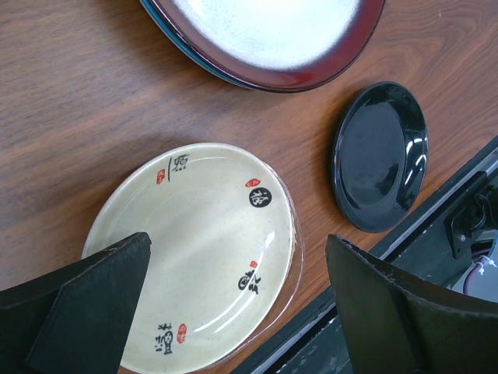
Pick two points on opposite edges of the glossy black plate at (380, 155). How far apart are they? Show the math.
Physical size ≈ 14.8 cm
Opposite edges: (374, 232), (385, 82)
Apparent size = sqrt((385 - 374)^2 + (232 - 82)^2) = 150 px
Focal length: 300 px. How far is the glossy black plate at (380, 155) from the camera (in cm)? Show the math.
Distance from the camera = focal length * physical size / apparent size = 300 * 14.8 / 150 = 29.6 cm
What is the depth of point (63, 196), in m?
0.177
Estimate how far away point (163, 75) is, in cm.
19.8
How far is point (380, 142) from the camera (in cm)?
31.7
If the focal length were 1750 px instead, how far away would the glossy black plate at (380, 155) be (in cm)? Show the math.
Distance from the camera = focal length * physical size / apparent size = 1750 * 14.8 / 150 = 172.7 cm
